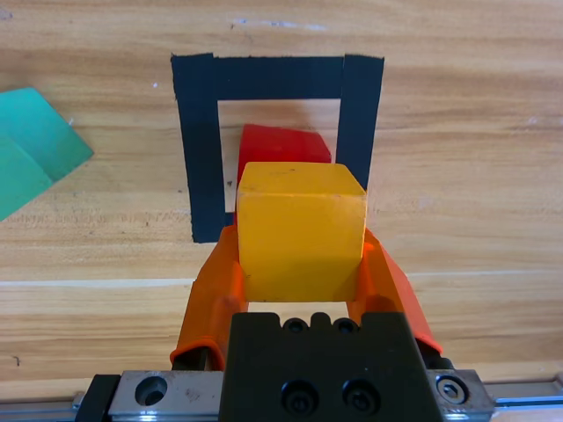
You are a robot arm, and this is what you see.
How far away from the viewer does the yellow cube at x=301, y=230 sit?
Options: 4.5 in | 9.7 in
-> 4.5 in
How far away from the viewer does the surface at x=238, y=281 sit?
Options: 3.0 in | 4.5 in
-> 4.5 in
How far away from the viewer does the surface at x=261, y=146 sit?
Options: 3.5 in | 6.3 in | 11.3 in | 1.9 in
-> 6.3 in
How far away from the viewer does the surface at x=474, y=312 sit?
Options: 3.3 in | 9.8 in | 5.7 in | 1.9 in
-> 9.8 in
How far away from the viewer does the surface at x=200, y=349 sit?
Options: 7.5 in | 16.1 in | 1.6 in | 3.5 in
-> 3.5 in
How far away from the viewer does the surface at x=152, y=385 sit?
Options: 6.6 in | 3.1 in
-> 3.1 in
